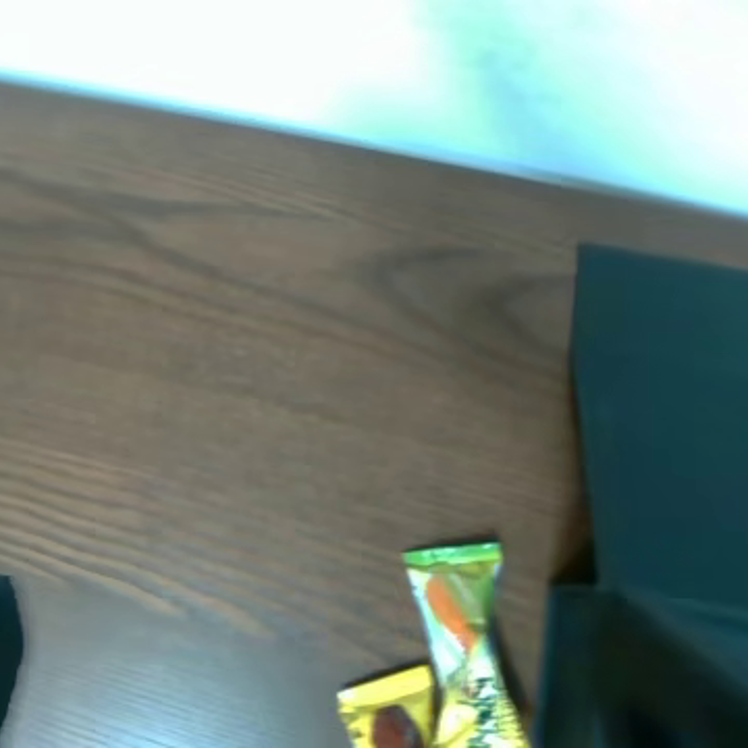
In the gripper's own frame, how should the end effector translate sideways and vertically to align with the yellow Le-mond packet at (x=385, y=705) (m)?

Right 0.049 m / down 0.269 m

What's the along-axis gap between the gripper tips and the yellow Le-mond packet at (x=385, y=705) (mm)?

Approx. 193 mm

